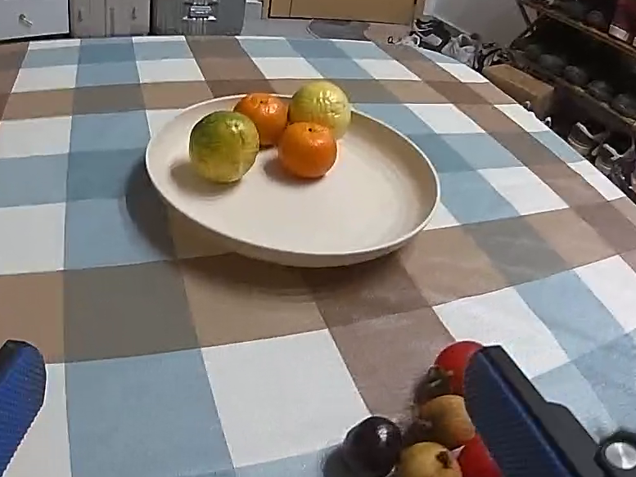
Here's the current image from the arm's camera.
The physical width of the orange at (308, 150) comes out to 41 mm.
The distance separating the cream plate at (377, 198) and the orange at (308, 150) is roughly 59 mm.
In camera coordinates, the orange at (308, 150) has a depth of 340 mm.
